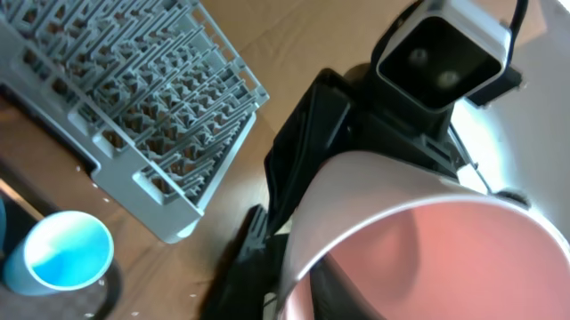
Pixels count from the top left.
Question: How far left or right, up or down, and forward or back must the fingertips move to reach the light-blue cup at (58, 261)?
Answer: 26.0 centimetres left, 17.5 centimetres down and 17.0 centimetres forward

